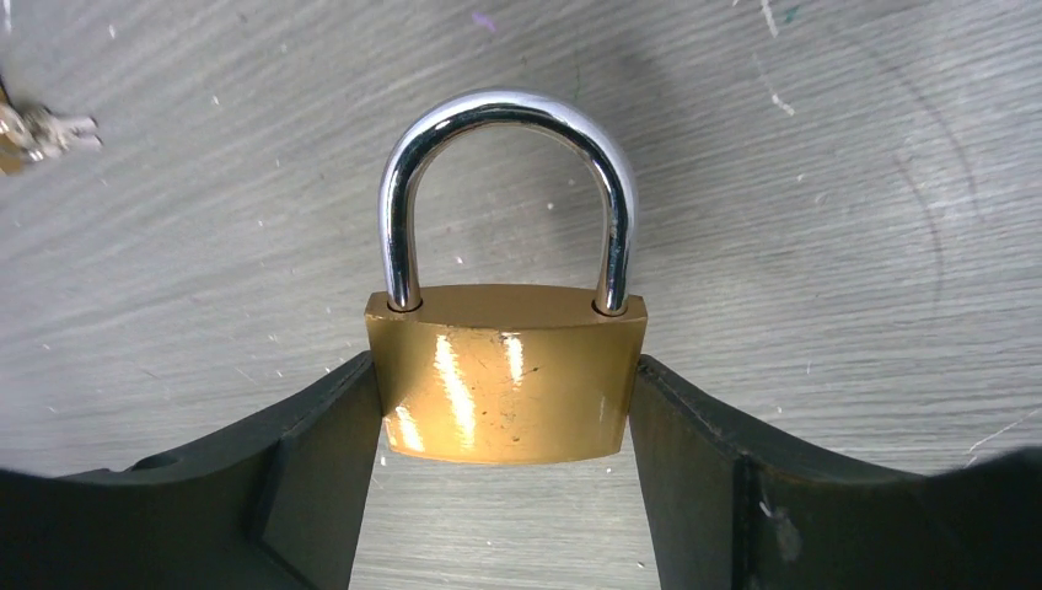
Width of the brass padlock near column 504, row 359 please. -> From the image, the width of the brass padlock near column 504, row 359 is estimated at 54 mm.
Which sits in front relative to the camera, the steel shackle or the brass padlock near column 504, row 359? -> In this photo, of the steel shackle and the brass padlock near column 504, row 359, the one closer to the camera is the steel shackle.
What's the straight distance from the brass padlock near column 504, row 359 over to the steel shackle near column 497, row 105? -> Going straight from the brass padlock near column 504, row 359 to the steel shackle near column 497, row 105 covers 57 mm.
